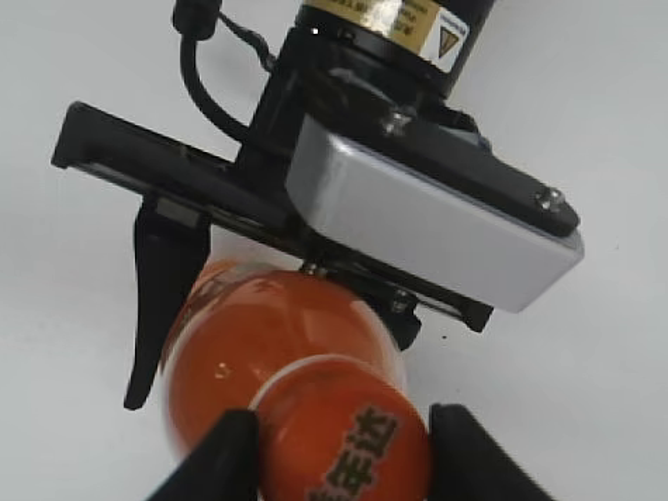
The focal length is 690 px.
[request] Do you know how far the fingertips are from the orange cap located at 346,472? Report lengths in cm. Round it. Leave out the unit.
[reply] 1
